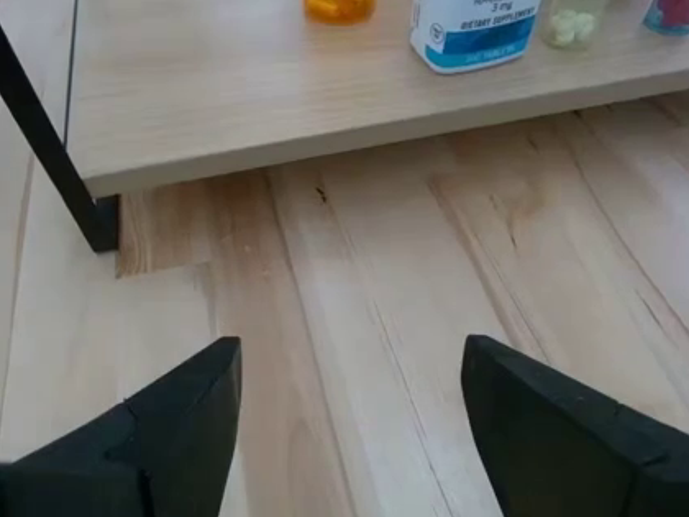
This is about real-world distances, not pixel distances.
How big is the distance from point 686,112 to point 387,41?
17.6 cm

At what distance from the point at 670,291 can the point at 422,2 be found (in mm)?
164

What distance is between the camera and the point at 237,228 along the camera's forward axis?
0.836 feet

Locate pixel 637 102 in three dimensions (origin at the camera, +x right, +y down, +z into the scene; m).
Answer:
(0.166, -0.089, 0.317)

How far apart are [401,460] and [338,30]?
20.9 cm

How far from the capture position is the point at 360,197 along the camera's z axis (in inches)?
10.56

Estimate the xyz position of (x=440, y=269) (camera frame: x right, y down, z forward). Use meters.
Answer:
(0.042, 0.005, 0.241)

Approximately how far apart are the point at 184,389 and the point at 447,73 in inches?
8.50

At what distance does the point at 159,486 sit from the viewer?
0.064 metres

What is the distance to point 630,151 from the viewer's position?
0.291 metres

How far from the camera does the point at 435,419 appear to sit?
199 mm

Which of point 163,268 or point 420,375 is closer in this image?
point 420,375

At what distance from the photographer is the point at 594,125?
0.996ft

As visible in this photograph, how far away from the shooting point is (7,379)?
20.4 cm

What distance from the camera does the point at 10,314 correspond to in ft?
0.730

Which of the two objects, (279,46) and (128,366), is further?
(279,46)

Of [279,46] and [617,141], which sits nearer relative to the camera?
[279,46]
